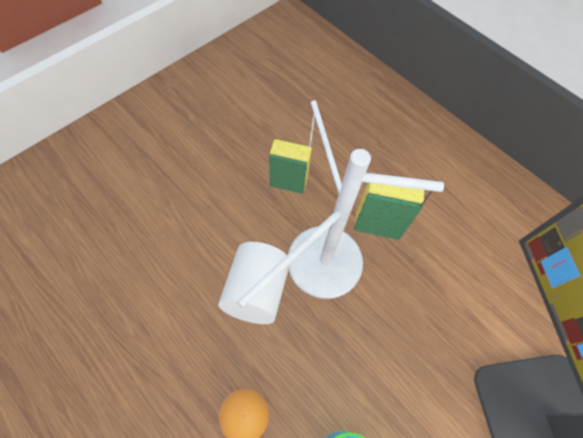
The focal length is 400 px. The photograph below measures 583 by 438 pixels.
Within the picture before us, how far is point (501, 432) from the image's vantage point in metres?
0.605

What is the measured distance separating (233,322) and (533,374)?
19.20 inches

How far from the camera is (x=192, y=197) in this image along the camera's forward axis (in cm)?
76.6

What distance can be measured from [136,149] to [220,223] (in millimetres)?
241

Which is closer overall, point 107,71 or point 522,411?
point 522,411

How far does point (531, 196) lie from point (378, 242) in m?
0.331

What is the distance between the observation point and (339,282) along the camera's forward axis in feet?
2.267

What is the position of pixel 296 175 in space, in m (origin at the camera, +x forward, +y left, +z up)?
(0.635, -0.008, 0.068)

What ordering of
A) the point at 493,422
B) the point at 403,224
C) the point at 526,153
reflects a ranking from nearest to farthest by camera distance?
the point at 403,224 < the point at 493,422 < the point at 526,153

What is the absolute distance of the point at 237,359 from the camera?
64.4 centimetres

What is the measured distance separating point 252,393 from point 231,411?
0.125ft

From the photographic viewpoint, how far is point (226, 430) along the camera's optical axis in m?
0.553

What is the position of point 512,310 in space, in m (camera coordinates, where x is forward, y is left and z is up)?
(0.696, -0.381, -0.158)

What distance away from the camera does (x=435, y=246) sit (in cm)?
74.2

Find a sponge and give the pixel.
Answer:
(387, 210)

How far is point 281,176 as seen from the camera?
2.126 feet

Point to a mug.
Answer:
[250,275]

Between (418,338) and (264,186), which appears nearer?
(418,338)

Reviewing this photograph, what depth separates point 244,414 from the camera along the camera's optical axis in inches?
21.71
